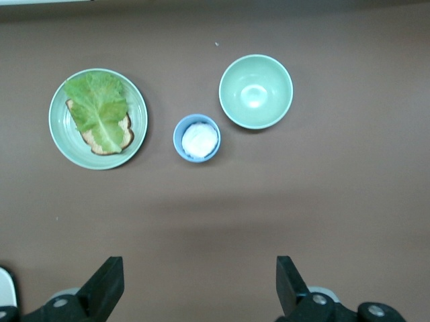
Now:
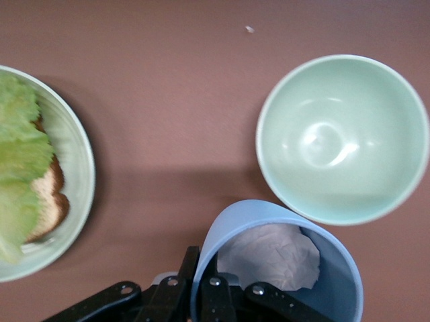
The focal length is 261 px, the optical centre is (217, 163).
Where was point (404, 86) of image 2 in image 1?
[281, 66]
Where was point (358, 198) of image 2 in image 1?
[268, 119]
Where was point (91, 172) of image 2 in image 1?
[146, 115]
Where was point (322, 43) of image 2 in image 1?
[252, 48]
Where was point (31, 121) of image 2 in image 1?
[119, 92]
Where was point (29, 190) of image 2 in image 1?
[118, 125]
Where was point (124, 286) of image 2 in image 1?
on the gripper
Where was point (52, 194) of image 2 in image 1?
[127, 127]
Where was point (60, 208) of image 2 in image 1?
[131, 134]
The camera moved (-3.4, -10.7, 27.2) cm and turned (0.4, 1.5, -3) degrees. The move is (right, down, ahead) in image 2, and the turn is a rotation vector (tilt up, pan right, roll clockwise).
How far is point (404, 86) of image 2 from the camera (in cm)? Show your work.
In image 1: (281, 66)
Lens distortion: small
With the camera's turn undone = (281, 66) rotated by (-0.4, -1.5, 3) degrees = (279, 72)
Disparity in x = 279 - 404 = -125 px
Pixels from centre = 279 - 217 = 62 px
Depth = (focal length * move right - pixels from centre * move ahead) / disparity = (261 * (-3.4) - 62 * 27.2) / (-125) = (-887.4 - 1686.4) / (-125) = -2573.8 / (-125) = 20.6 cm
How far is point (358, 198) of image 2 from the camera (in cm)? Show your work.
In image 1: (268, 119)
Lens distortion: small
With the camera's turn undone = (268, 119) rotated by (-0.4, -1.5, 3) degrees = (263, 124)
Disparity in x = 263 - 358 = -95 px
Pixels from centre = 263 - 217 = 46 px
Depth = (focal length * move right - pixels from centre * move ahead) / disparity = (261 * (-3.4) - 46 * 27.2) / (-95) = (-887.4 - 1251.2) / (-95) = -2138.6 / (-95) = 22.5 cm
